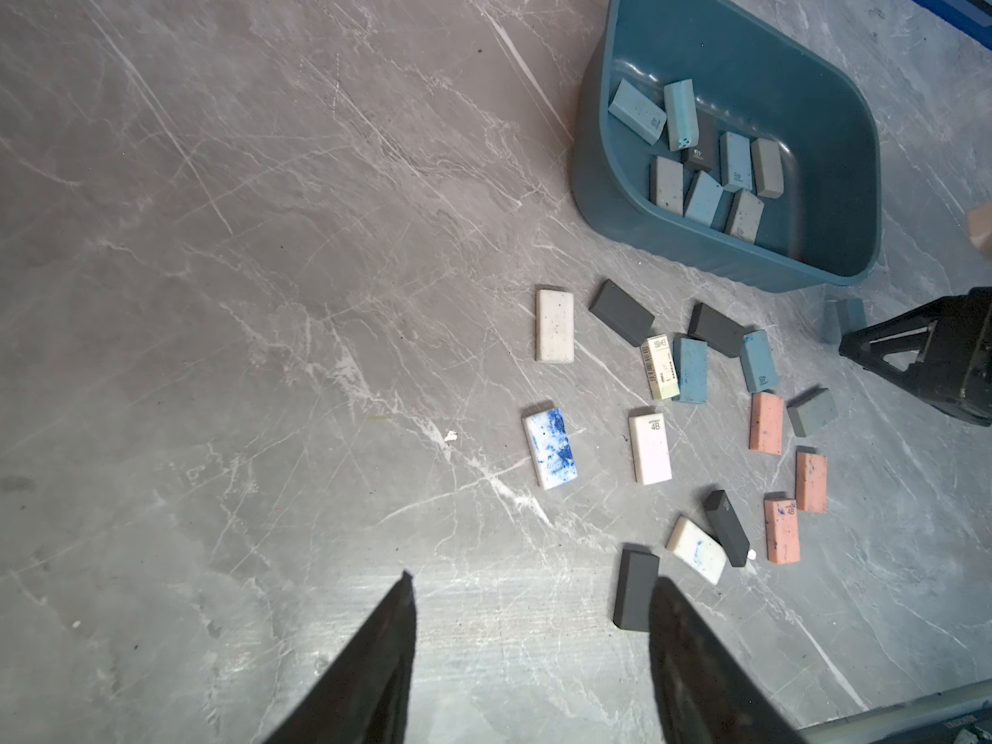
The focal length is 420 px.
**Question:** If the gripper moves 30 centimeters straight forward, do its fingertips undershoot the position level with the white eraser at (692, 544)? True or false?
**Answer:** False

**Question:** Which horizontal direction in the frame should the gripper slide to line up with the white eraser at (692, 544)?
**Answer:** Right

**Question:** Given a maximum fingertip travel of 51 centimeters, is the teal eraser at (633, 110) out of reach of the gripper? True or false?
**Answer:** False

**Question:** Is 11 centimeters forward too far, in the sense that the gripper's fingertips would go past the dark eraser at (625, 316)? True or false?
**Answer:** False

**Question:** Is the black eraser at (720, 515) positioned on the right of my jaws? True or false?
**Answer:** True

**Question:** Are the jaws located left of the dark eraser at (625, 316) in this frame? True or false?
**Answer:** True

